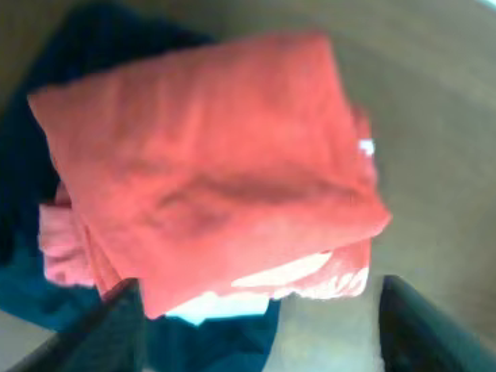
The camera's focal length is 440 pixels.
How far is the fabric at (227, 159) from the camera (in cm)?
33.4
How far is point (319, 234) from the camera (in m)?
0.34
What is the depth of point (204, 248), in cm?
29.6
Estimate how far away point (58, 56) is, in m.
0.39
